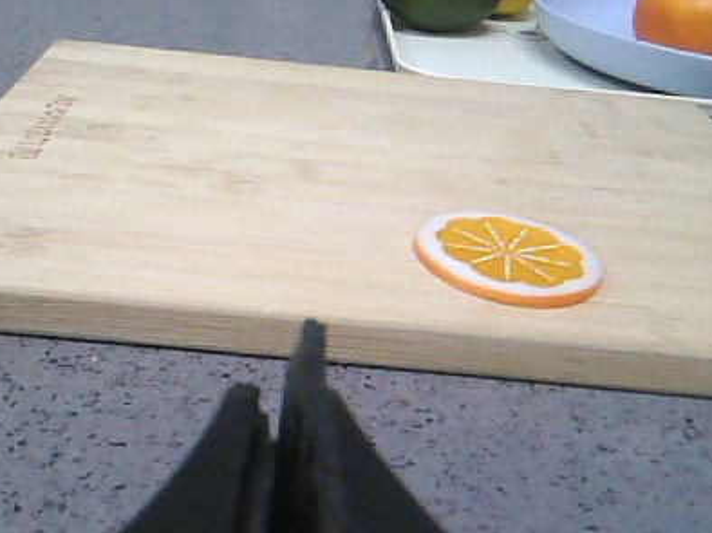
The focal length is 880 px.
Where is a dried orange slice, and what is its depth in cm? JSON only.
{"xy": [499, 257], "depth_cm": 27.9}
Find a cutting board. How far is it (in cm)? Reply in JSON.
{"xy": [154, 197], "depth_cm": 30.3}
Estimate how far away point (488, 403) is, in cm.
24.6
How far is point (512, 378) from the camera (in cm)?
25.8
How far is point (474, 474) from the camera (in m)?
0.220
